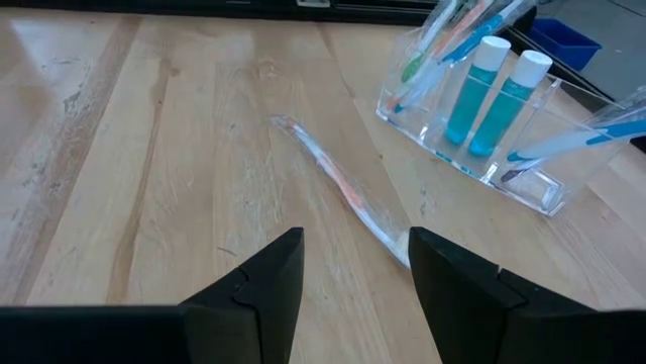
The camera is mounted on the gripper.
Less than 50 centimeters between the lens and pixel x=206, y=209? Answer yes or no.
Yes
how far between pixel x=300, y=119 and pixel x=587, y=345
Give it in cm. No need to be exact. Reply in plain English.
Pixel x=300, y=119 and pixel x=587, y=345 sit about 29 centimeters from each other.
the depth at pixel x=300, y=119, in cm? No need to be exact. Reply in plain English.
The camera is separated from pixel x=300, y=119 by 31 centimeters.
